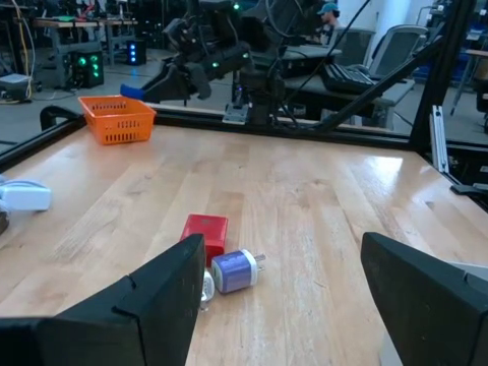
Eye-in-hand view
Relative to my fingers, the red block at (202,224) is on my left.
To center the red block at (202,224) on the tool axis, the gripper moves 6.2 cm to the left and 10.0 cm down.
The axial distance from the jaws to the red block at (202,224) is 21.6 cm.
